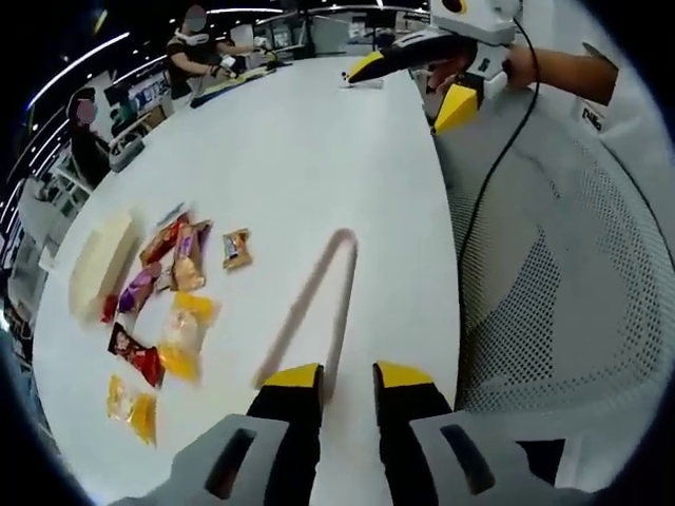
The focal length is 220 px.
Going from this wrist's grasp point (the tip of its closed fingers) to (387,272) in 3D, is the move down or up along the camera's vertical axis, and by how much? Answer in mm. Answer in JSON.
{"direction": "up", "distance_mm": 40}

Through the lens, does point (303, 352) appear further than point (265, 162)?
No

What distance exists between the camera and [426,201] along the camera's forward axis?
0.221 metres

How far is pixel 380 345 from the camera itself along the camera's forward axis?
14.7cm

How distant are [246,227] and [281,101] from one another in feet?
1.465

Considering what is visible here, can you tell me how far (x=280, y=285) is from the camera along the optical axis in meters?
0.177

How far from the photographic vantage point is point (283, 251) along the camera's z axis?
0.637 ft

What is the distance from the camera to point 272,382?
0.082 m

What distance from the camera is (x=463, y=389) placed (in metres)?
0.127

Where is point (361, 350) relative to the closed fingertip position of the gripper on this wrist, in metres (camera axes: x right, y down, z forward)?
(0.014, 0.013, 0.022)

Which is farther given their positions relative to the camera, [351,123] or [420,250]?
[351,123]

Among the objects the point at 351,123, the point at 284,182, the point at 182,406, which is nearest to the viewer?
the point at 182,406

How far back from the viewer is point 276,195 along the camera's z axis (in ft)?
0.777

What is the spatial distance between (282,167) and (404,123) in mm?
233

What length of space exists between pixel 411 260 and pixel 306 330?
0.102 m

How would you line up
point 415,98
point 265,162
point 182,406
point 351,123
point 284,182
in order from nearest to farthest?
point 182,406 → point 284,182 → point 265,162 → point 351,123 → point 415,98

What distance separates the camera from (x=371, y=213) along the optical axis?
214 mm

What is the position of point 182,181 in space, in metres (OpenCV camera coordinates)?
(-0.267, -0.129, 0.284)

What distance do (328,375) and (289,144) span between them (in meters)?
0.311

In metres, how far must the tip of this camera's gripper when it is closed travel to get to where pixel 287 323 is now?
0.052

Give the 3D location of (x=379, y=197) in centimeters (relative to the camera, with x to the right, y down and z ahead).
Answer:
(3.7, -6.5, 22.6)

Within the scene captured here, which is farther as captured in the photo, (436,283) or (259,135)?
(259,135)

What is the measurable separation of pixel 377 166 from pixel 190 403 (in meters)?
0.316

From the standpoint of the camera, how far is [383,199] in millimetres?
224

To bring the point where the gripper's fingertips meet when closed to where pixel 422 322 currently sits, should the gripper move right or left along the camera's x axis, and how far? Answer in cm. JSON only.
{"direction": "right", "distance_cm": 6.1}

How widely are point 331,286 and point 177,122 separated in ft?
3.027

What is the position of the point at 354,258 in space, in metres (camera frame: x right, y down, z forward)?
(0.009, -0.001, 0.186)
